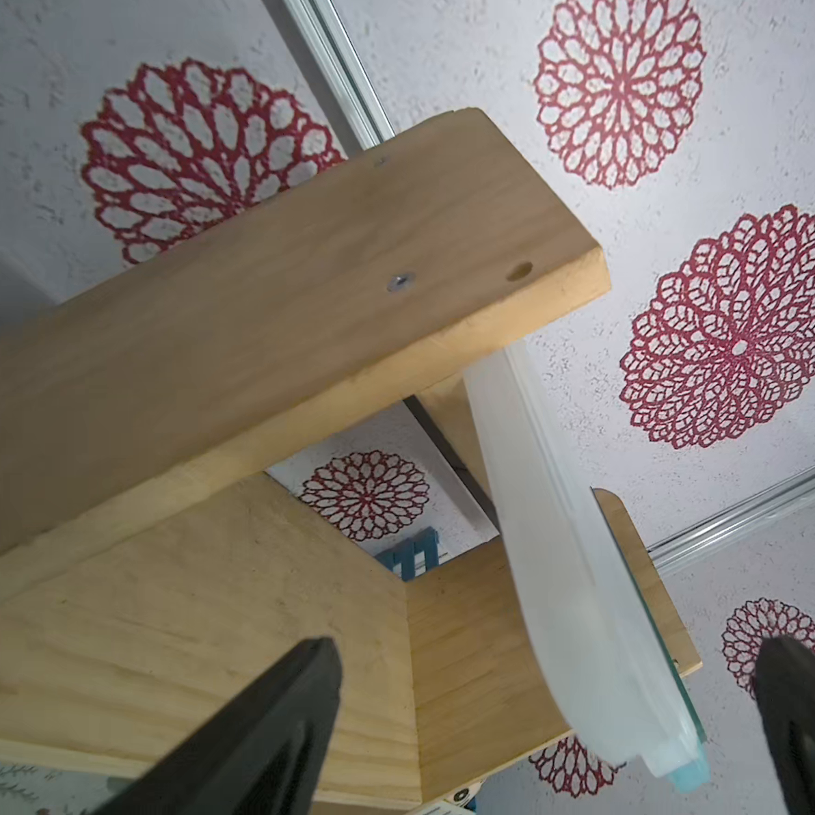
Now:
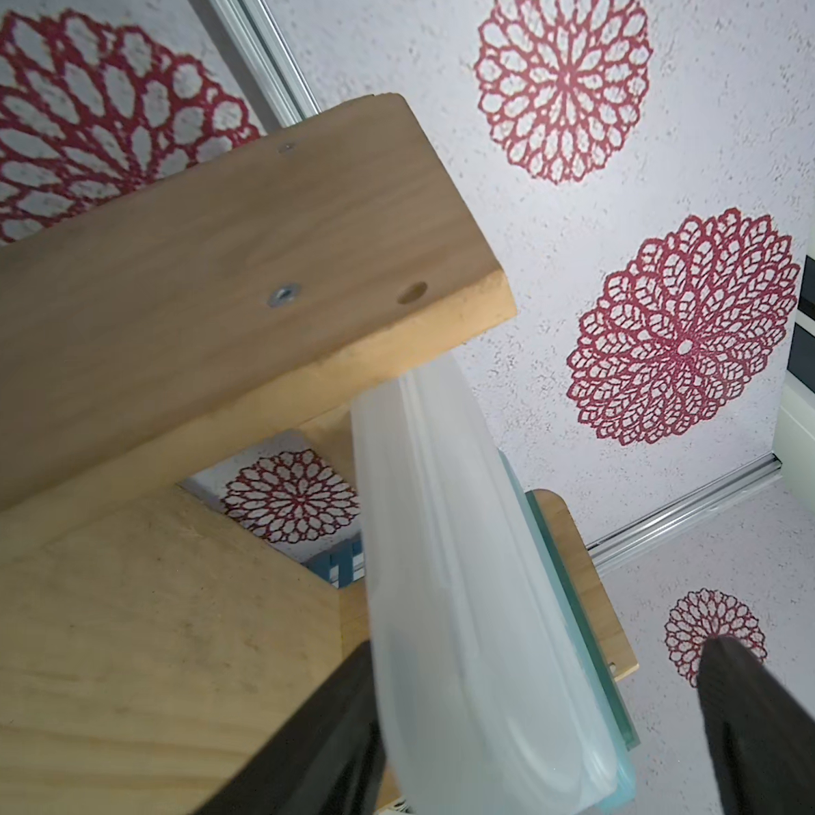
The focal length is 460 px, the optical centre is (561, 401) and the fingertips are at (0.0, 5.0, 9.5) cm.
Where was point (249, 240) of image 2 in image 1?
[361, 239]
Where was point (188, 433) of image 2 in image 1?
[334, 394]
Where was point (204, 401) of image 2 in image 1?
[349, 367]
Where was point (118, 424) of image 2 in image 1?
[274, 387]
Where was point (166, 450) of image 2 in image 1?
[317, 409]
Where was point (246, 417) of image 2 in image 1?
[380, 382]
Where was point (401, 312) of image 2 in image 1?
[511, 287]
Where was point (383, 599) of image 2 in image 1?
[513, 530]
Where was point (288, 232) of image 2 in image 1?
[394, 229]
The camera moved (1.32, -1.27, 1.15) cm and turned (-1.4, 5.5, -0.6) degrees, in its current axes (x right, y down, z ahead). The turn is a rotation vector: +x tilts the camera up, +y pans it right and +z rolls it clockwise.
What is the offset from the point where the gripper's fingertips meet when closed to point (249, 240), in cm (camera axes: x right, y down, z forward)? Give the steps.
In image 1: (361, 239)
Lens distortion: small
Corrected for the turn = (361, 239) rotated by (1.4, -5.5, 0.6) degrees = (306, 216)
Disparity in x = 306 - 249 = 57 px
Pixels from centre = 306 - 561 = -255 px
Depth = (focal length * move right - pixels from centre * move ahead) / disparity = (460 * 1.32 - (-255) * 1.15) / 57 = (607.2 - (-293.25)) / 57 = 900.45 / 57 = 15.8 cm
Right of the camera: about -10.7 cm
Down from the camera: about -5.2 cm
From the fingertips = (right, down, depth) - fingertips = (-10.7, -5.2, 15.8) - (0.0, 5.0, 9.5) = (-10.7, -10.2, 6.3) cm
Between the fingers? no
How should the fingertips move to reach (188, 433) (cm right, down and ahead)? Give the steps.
In image 1: (334, 394)
Lens distortion: small
Corrected for the turn = (334, 394) rotated by (1.4, -5.5, 0.6) degrees = (276, 379)
Disparity in x = 276 - 188 = 88 px
Pixels from centre = 276 - 561 = -285 px
Depth = (focal length * move right - pixels from centre * move ahead) / disparity = (460 * 1.32 - (-285) * 1.15) / 88 = (607.2 - (-327.75)) / 88 = 934.95 / 88 = 10.6 cm
Right of the camera = (x - centre x) * depth / focal length = (188 - 561) * 10.6 / 460 = -8.6 cm
Down from the camera = (y - centre y) * depth / focal length = (433 - 401) * 10.6 / 460 = 0.7 cm
From the fingertips = (right, down, depth) - fingertips = (-8.6, 0.7, 10.6) - (0.0, 5.0, 9.5) = (-8.6, -4.3, 1.1) cm
Between the fingers? no
